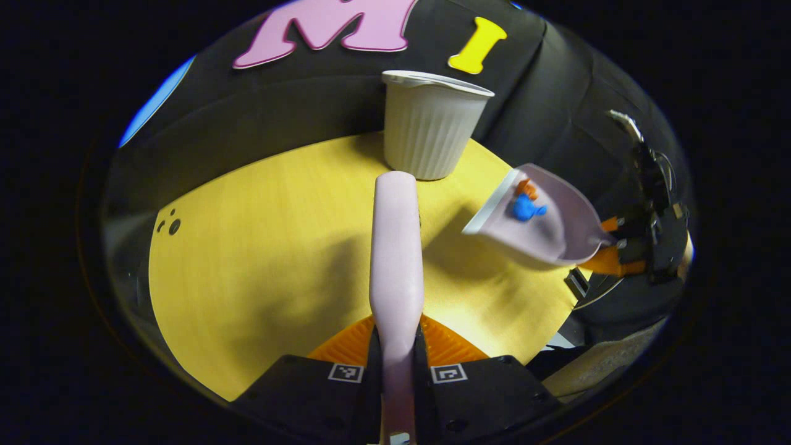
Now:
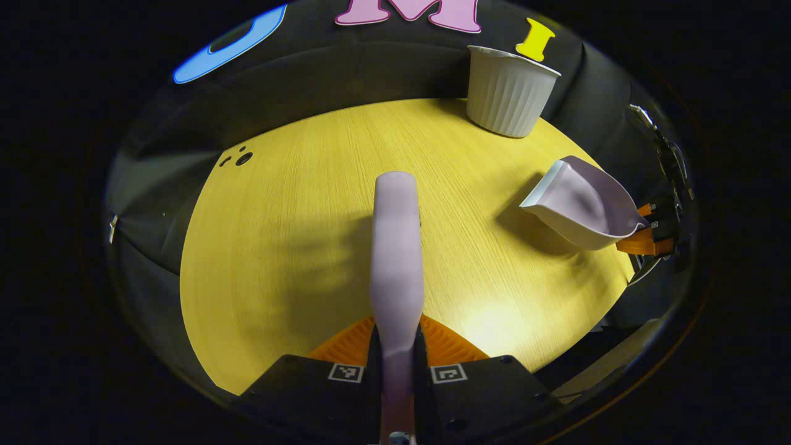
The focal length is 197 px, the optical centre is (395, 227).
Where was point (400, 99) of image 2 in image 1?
[312, 143]
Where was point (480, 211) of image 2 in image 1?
hidden
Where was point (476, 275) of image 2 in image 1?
hidden
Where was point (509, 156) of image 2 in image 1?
[424, 205]
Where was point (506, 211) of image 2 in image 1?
hidden
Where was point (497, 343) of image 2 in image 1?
hidden
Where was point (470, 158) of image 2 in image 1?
hidden
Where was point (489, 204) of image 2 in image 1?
hidden
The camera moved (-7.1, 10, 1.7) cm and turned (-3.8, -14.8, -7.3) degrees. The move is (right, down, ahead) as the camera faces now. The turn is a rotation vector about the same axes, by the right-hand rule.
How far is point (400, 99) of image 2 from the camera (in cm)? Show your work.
Same point in image 1: (312, 143)
Lens distortion: too large to triangulate
Depth by eye ≈ 42.9 cm
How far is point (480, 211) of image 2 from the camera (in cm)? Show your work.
Same point in image 1: hidden, so can't triangulate
Depth by eye ≈ 25.2 cm
